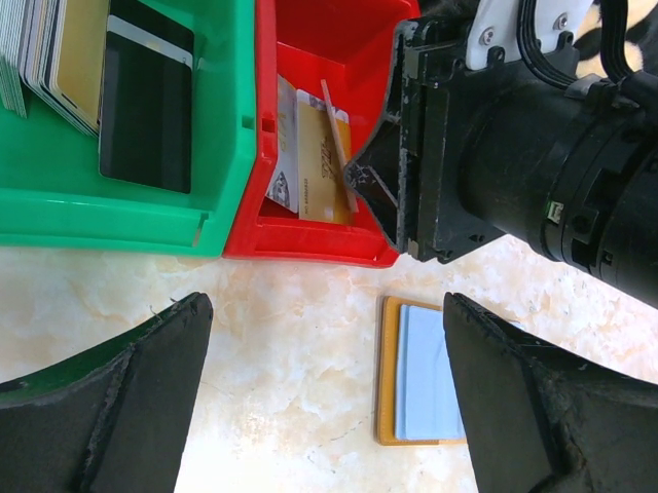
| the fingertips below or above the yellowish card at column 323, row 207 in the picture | below |
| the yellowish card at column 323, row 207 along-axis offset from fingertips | 136 millimetres |
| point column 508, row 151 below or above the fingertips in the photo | above |
